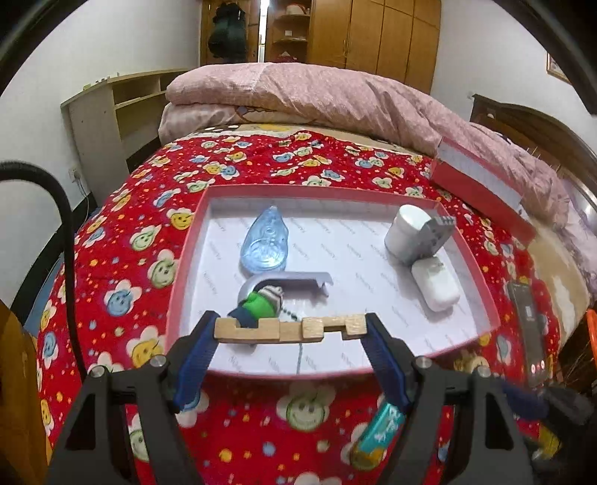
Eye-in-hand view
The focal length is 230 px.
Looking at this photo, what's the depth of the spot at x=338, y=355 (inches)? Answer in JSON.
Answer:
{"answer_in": 6.2}
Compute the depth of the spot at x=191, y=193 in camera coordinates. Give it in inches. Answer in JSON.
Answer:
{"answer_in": 10.7}
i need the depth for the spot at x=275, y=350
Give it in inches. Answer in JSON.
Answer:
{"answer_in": 6.2}
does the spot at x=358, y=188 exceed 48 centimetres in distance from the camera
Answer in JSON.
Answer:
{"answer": false}
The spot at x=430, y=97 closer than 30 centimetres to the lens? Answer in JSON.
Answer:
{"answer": false}
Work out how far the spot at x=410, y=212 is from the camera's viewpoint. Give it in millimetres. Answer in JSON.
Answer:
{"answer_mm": 201}
